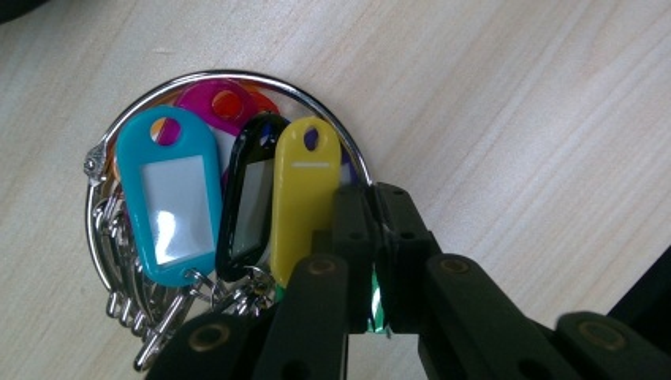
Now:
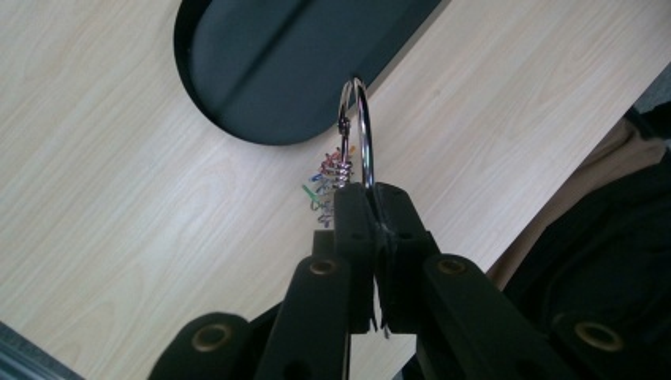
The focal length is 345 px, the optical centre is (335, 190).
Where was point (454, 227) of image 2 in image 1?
[503, 243]
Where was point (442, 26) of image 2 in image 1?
out of view
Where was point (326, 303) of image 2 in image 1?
on the gripper
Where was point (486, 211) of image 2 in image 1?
[587, 196]
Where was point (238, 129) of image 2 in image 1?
out of view
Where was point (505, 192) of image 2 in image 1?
[641, 141]
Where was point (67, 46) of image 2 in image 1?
out of view
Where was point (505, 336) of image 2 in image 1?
on the gripper
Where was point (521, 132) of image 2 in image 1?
out of view
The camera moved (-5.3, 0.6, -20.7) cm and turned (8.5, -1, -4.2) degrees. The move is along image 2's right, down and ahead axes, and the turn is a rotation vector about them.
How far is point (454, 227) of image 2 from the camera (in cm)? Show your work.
In image 1: (503, 243)
Lens distortion: small
Without the rotation = (503, 243) rotated by (-8.5, 1, 4.2) degrees = (511, 311)
Parallax in y = 311 - 227 = 84 px
Pixels from centre = 311 - 190 = 121 px
Depth = (focal length · move down - pixels from centre · move ahead) / parallax = (345 · 0.6 - 121 · (-20.7)) / 84 = (207 - (-2504.7)) / 84 = 2711.7 / 84 = 32.3 cm
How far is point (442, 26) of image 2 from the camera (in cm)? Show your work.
In image 1: out of view, so can't triangulate
Estimated depth ≈ 30.4 cm
